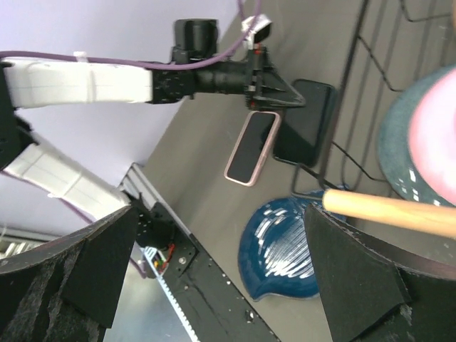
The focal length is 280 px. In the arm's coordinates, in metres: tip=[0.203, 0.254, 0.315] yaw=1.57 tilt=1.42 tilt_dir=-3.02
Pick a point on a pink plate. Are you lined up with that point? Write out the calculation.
Pink plate: at (432, 124)
Where the gripper would land if it went straight down: (366, 277)
Error right in the picture ≈ 0.121 m
Error up in the picture ≈ 0.145 m
Picture right, in the arm's axes = (cos(yaw), sin(yaw)) = (cos(1.57), sin(1.57)) = (0.001, 1.000)
Picture up, in the arm's axes = (-sin(yaw), cos(yaw)) = (-1.000, 0.001)
Move = error right × picture right + error up × picture up = 0.121 × (0.001, 1.000) + 0.145 × (-1.000, 0.001) = (-0.145, 0.121) m
New position = tip + move = (0.203, 0.254) + (-0.145, 0.121) = (0.058, 0.375) m
Length of the move = √((-0.145)² + 0.121²) = 0.189 m
Lined up (within 0.02 m)? 0.189 ≥ 0.02, so no
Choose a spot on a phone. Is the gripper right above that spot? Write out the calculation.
Phone: at (260, 128)
Where the gripper would land if it went straight down: (366, 277)
Error right in the picture ≈ -0.129 m
Error up in the picture ≈ 0.287 m
Picture right, in the arm's axes = (cos(yaw), sin(yaw)) = (cos(1.57), sin(1.57)) = (0.001, 1.000)
Picture up, in the arm's axes = (-sin(yaw), cos(yaw)) = (-1.000, 0.001)
Move = error right × picture right + error up × picture up = -0.129 × (0.001, 1.000) + 0.287 × (-1.000, 0.001) = (-0.287, -0.129) m
New position = tip + move = (0.203, 0.254) + (-0.287, -0.129) = (-0.084, 0.125) m
Length of the move = √((-0.287)² + (-0.129)²) = 0.315 m
Lined up (within 0.02 m)? 0.315 ≥ 0.02, so no
